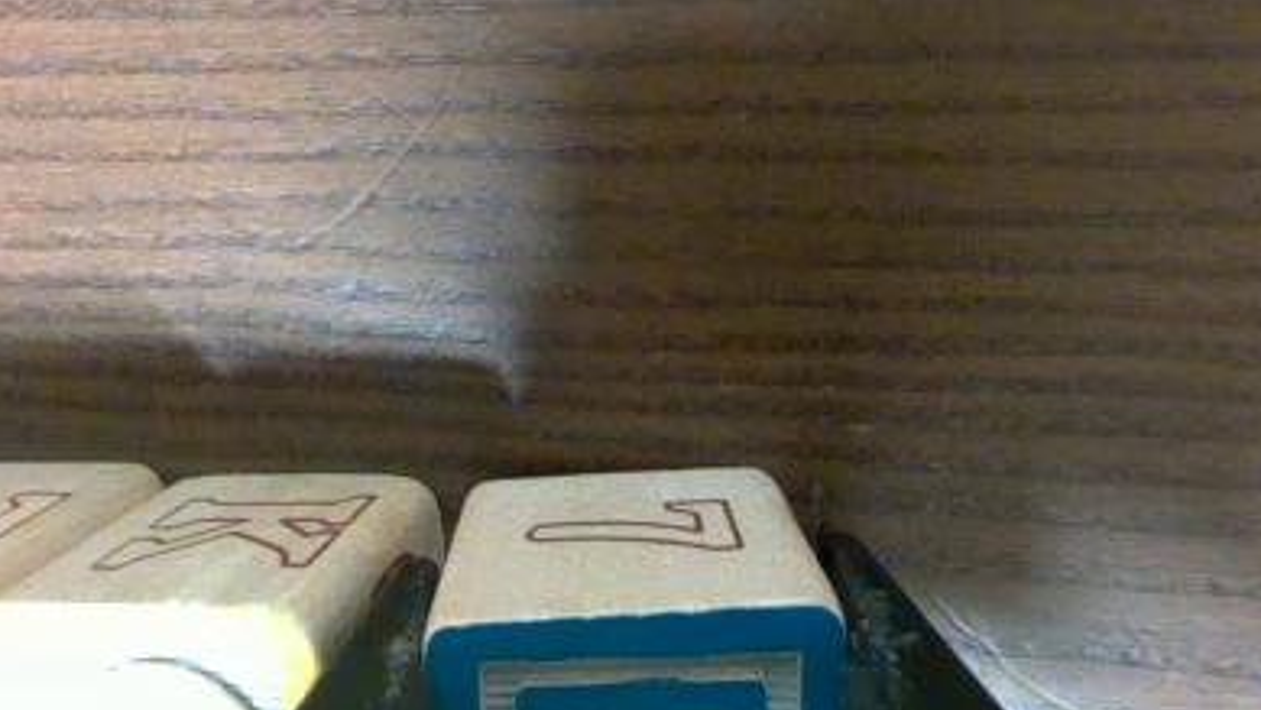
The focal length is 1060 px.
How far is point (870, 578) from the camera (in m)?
0.085
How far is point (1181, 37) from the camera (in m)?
0.092
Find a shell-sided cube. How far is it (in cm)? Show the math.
Pixel: (633, 620)
Opposite edges: (429, 661), (844, 661)
Span in pixels = 844 − 429 = 415 px
Real span ≈ 3.0 cm
Depth = focal length × real span / span in pixels = 1060 × 3.0 / 415 = 7.7 cm
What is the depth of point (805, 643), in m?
0.075
